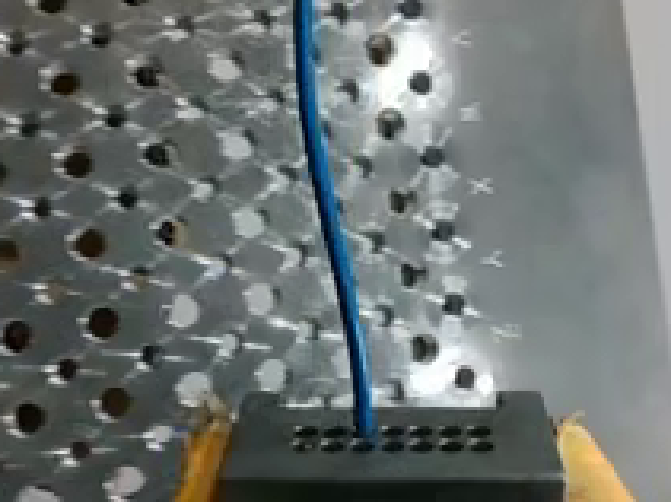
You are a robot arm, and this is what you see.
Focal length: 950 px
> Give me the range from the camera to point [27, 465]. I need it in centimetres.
23.0 cm
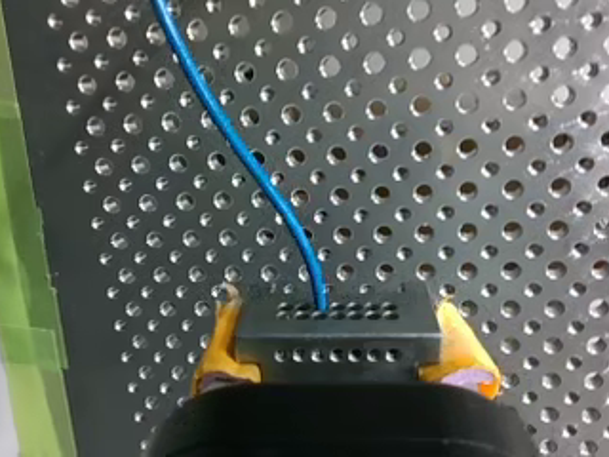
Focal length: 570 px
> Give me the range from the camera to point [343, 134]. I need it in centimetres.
26.9 cm
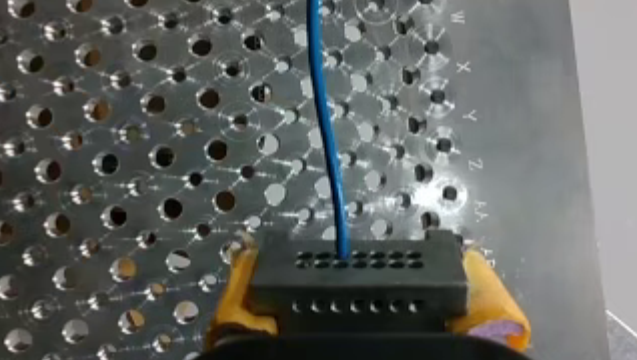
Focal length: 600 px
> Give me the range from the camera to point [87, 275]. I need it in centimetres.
22.9 cm
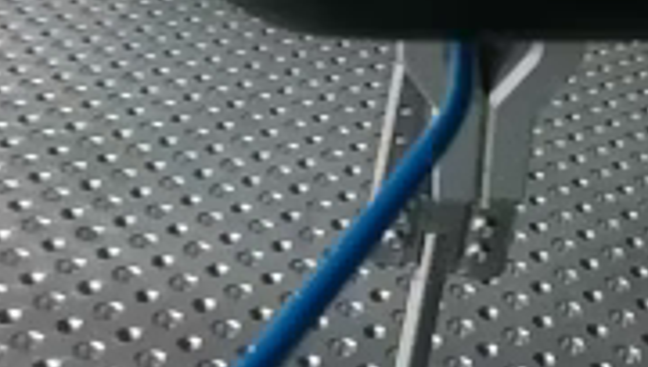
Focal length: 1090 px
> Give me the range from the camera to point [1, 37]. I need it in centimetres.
53.5 cm
